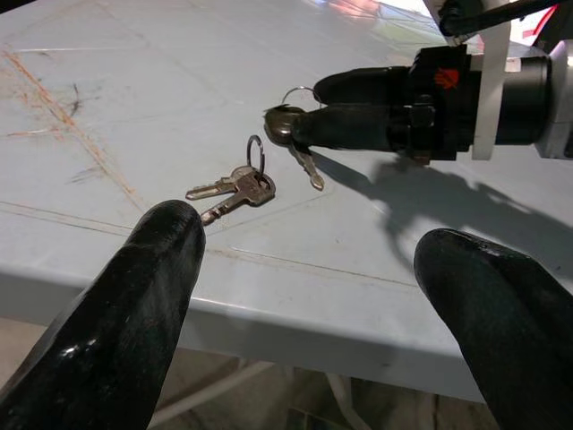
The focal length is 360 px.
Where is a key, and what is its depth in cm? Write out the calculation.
Position in the image: (224, 185)
Opposite edges: (191, 200), (255, 170)
Span in the image = sqrt((255 - 191)^2 + (200 - 170)^2) = 71 px
Physical span ≈ 4.0 cm
Distance = focal length * physical span / span in the image = 360 * 4.0 / 71 = 20.3 cm
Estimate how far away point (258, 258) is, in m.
0.169
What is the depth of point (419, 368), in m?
0.161
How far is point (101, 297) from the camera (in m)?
0.060
